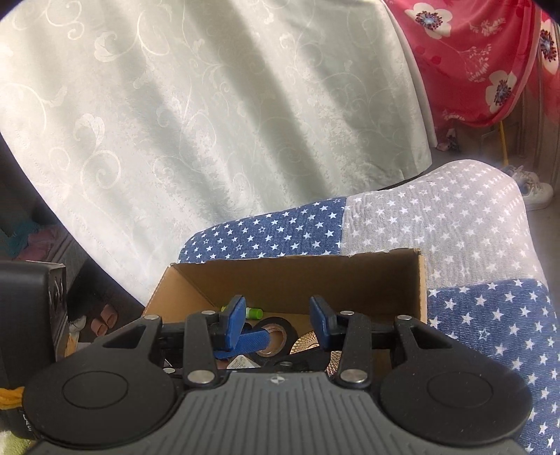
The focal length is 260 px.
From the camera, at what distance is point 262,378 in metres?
0.056

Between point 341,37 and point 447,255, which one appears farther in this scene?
point 341,37

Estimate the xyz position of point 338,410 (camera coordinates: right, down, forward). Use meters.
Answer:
(0.013, 0.036, 0.046)

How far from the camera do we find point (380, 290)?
23.2cm

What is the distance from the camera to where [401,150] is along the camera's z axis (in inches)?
35.83

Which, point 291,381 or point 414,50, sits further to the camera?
point 414,50

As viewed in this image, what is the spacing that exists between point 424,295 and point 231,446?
0.541 ft

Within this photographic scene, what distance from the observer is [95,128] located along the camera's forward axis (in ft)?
1.139

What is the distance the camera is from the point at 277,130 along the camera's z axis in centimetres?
79.7

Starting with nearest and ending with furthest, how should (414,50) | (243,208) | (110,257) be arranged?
1. (110,257)
2. (243,208)
3. (414,50)

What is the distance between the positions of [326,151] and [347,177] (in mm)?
165

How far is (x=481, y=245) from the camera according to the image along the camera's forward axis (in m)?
0.256

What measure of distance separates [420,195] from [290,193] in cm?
63.1

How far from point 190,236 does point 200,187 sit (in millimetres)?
115

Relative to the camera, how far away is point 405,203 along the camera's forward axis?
1.203ft

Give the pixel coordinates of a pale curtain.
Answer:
(209, 104)

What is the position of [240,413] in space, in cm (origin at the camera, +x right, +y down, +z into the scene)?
(-0.8, 3.6, 4.5)

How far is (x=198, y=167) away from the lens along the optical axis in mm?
542
